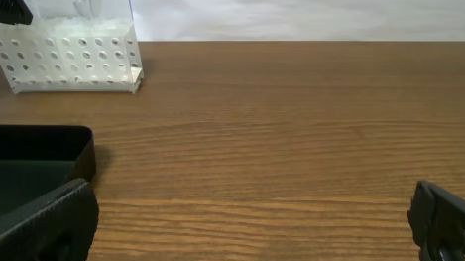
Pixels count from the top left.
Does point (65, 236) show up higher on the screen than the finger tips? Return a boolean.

false

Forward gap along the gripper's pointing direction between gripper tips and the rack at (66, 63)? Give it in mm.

343

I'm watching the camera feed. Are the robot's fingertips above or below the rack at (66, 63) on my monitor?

below

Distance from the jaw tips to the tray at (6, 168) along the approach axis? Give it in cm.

18.9

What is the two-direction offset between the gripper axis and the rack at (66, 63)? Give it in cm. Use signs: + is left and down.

26.5, 9.4

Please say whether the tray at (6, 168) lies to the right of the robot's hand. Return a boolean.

false

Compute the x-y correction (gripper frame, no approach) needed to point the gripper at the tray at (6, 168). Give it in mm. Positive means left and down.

265, 151

